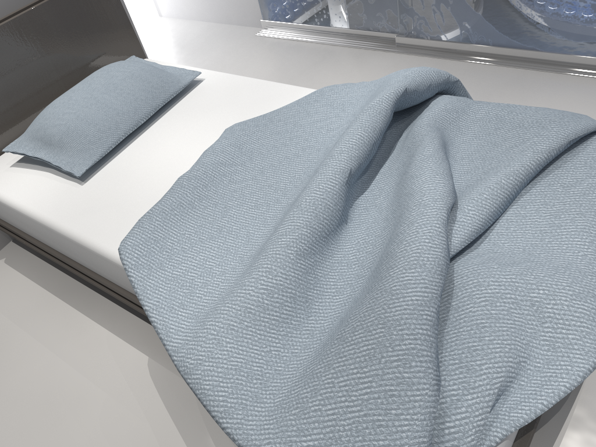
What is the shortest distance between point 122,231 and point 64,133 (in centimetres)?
54

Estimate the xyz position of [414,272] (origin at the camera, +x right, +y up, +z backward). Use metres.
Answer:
(0.24, -0.10, -1.05)

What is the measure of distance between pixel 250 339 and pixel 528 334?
22.5 inches

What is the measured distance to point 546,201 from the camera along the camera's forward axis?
1295 millimetres

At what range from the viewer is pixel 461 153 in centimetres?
147

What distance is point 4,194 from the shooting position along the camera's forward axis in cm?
188

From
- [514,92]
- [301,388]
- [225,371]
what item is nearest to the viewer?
[301,388]

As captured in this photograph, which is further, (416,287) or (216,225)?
(216,225)

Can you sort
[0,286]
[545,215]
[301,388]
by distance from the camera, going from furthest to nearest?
[0,286]
[545,215]
[301,388]

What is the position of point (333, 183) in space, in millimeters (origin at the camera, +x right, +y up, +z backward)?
(92, 104, -1327)

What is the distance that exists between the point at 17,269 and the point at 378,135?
1.69 m

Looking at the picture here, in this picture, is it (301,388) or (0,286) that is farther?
(0,286)

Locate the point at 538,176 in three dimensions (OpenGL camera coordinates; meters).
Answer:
(0.64, 0.13, -1.36)

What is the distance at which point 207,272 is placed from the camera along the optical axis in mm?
1346

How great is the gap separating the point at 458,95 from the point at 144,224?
1085mm

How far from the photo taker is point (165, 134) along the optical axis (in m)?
1.95

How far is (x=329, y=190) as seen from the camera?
1315 millimetres

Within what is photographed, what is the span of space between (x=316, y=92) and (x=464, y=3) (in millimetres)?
1189

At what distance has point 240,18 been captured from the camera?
11.8 ft

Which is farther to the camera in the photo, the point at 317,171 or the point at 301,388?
the point at 317,171

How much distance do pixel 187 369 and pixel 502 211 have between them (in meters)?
0.84

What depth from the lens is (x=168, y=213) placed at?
4.87 ft

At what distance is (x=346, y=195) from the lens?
1350 millimetres
